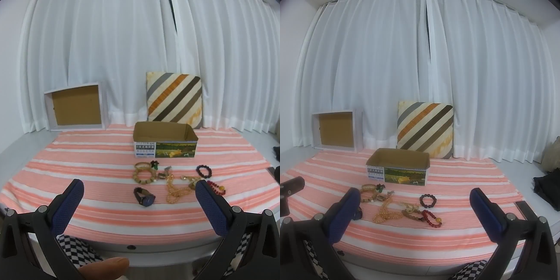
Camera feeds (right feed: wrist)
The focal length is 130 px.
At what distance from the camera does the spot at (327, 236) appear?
Measured from the camera, the spot at (327, 236) is 4.5 centimetres away.
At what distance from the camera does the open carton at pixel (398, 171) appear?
Measured from the camera, the open carton at pixel (398, 171) is 55.7 centimetres away.
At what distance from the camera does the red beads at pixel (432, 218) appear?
Measured from the camera, the red beads at pixel (432, 218) is 38.5 centimetres away.
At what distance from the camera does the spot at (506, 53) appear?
Measured from the camera, the spot at (506, 53) is 71.8 centimetres away.
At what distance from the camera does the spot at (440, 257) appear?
Measured from the camera, the spot at (440, 257) is 23.6 centimetres away.
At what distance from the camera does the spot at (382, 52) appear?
Measured from the camera, the spot at (382, 52) is 78.4 centimetres away.
